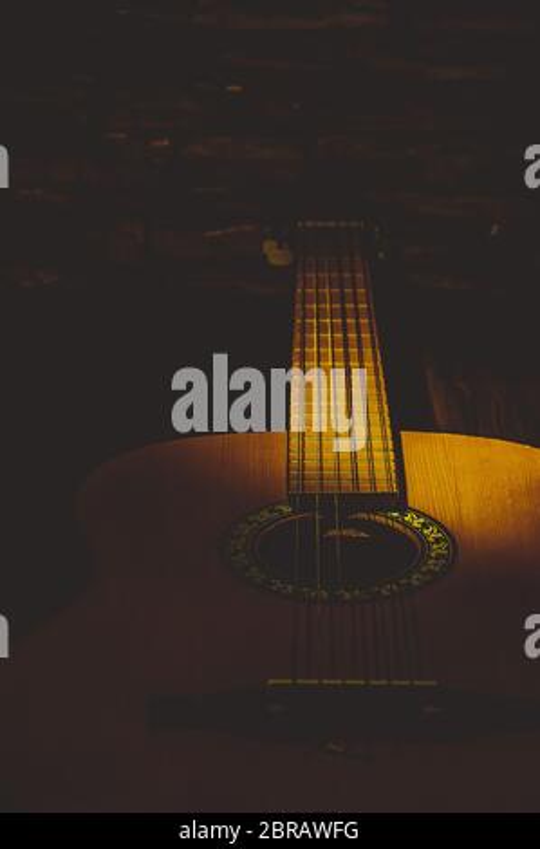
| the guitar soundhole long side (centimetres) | 14 |
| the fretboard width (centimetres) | 7 |
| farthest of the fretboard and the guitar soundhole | fretboard |
